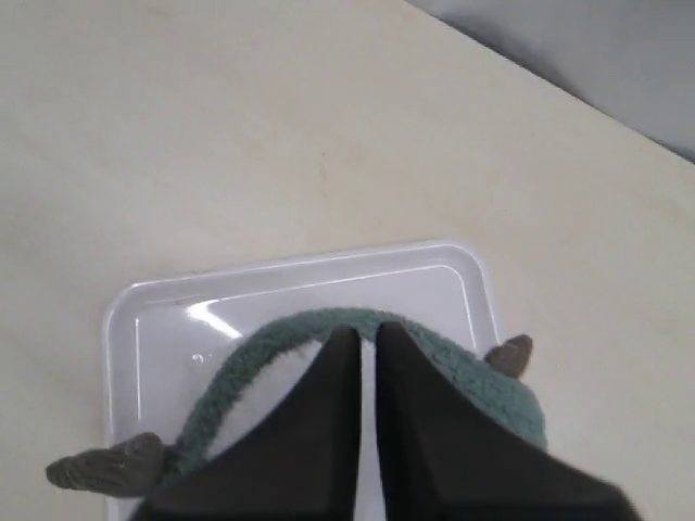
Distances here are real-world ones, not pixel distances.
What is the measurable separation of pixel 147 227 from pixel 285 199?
0.323 feet

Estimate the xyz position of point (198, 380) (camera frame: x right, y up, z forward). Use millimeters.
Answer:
(-98, -94, 355)

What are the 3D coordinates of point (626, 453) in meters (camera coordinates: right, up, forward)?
(0.188, -0.144, 0.363)

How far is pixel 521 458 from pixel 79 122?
40.9 cm

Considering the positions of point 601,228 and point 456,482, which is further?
point 601,228

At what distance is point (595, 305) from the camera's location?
388mm

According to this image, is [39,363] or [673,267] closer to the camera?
[39,363]

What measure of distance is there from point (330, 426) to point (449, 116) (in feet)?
1.22

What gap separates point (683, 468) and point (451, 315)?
185mm

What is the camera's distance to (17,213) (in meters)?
0.37

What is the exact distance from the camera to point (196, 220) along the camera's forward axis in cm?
38.2

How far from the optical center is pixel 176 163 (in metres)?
0.39

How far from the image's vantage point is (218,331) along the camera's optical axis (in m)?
0.36

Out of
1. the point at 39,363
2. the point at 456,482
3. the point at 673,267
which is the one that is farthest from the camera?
the point at 673,267

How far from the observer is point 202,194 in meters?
0.39

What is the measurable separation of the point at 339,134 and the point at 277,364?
17.5 cm

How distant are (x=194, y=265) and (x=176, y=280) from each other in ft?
0.05

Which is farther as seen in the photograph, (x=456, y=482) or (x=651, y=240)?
(x=651, y=240)

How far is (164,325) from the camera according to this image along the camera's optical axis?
1.188ft

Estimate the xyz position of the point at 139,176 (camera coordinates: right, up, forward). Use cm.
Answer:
(-14.9, 4.5, 38.7)

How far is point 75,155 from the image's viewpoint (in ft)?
1.27

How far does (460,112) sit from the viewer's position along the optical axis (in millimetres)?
419

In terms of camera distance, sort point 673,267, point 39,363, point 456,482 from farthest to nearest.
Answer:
1. point 673,267
2. point 39,363
3. point 456,482
